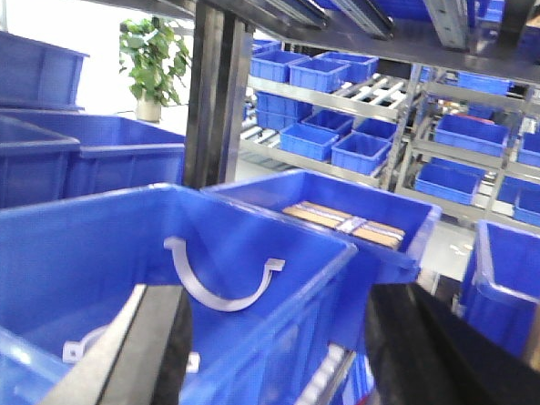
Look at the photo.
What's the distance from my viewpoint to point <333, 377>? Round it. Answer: 24 in
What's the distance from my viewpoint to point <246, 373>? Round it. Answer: 13 in
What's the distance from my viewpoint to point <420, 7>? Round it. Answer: 30 in
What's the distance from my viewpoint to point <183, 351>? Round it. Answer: 4 in
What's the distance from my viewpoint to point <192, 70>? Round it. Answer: 38 in
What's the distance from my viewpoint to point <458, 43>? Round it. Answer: 31 in
